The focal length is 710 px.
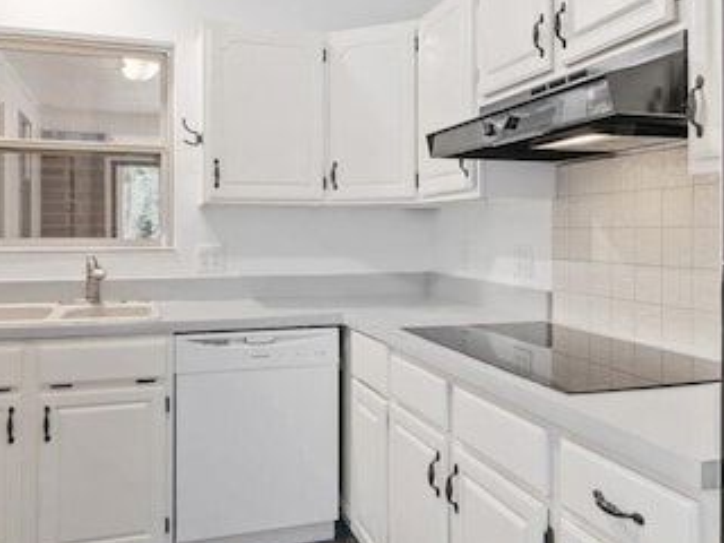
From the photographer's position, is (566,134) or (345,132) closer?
(566,134)

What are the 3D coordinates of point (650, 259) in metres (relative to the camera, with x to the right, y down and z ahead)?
(0.82, -0.04, 1.99)

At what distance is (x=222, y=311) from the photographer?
2839 mm

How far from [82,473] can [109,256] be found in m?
0.99

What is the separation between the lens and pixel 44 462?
2.49 meters

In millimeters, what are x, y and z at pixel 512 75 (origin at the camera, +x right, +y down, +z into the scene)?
(443, -577, 2046)

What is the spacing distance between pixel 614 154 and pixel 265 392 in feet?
4.91

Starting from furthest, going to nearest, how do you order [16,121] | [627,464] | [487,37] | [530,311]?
[16,121], [530,311], [487,37], [627,464]

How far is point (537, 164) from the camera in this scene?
7.90ft

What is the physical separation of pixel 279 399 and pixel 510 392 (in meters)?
1.34

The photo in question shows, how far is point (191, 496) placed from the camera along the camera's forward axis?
2657 millimetres

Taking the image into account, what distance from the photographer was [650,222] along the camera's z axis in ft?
6.52

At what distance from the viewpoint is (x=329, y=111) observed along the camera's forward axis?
3.03 meters

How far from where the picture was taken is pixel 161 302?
315cm

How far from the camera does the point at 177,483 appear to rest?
2.64m

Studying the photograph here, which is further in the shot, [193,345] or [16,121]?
[16,121]

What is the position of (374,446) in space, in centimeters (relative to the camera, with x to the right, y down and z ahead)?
(5, 59, 246)

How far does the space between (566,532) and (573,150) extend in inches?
44.2

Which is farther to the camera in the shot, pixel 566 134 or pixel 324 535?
pixel 324 535

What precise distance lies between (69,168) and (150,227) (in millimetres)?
426

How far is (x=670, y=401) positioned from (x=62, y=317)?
7.25ft

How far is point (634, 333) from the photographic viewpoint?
6.81ft

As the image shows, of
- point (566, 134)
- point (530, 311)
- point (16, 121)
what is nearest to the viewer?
point (566, 134)
